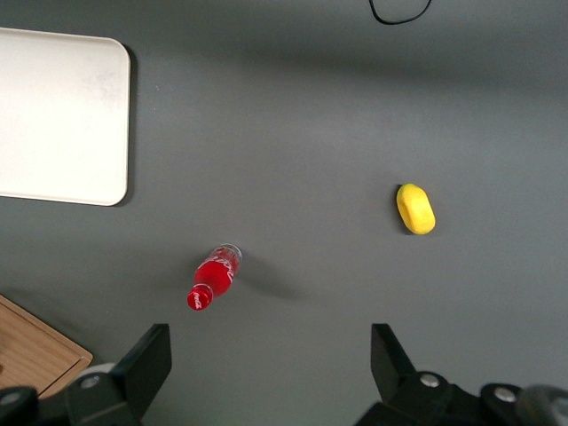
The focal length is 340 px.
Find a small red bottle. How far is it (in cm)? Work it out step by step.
Position in the image: (214, 277)
Opposite edges: (200, 265), (227, 289)
Size in the image = sqrt((227 - 200)**2 + (289 - 265)**2) = 36 px
True size ~ 5.0 cm
Depth = focal length * true size / size in the image = 340 * 5.0 / 36 = 47.2 cm
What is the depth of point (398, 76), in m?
0.56
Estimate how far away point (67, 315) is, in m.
0.62
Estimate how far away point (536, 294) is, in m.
0.61
